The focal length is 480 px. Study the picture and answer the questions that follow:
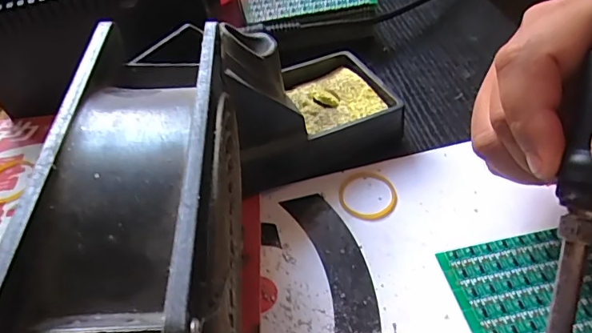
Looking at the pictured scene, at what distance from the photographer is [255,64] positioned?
0.759ft

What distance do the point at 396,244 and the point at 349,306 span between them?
4.2 centimetres

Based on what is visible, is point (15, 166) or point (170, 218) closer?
point (170, 218)

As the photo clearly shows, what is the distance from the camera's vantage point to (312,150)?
26.4 cm

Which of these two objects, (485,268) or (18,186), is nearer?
(485,268)

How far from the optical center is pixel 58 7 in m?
0.265

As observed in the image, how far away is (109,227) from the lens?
0.109m

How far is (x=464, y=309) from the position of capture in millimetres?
212

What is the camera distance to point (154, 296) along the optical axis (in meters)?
0.105

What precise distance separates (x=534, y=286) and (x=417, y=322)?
0.188 ft

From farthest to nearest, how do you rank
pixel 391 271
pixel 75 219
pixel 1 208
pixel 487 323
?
pixel 1 208, pixel 391 271, pixel 487 323, pixel 75 219

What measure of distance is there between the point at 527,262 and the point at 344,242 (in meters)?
0.086

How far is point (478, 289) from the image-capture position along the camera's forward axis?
0.218 metres

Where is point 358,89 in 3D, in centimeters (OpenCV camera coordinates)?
(3.8, -4.7, 29.2)

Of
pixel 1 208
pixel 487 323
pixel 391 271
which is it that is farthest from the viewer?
pixel 1 208

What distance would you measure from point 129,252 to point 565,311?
0.153 meters

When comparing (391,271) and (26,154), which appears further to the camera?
(26,154)

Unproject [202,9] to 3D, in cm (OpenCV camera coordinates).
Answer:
(-5.9, -9.9, 30.3)

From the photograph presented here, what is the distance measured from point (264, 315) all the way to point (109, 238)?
123 millimetres

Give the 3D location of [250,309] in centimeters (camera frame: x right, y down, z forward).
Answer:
(-2.1, 6.5, 21.9)

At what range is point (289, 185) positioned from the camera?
0.876 ft

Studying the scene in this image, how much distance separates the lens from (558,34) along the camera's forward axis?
6.53 inches

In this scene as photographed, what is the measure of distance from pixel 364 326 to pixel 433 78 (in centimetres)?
18.4
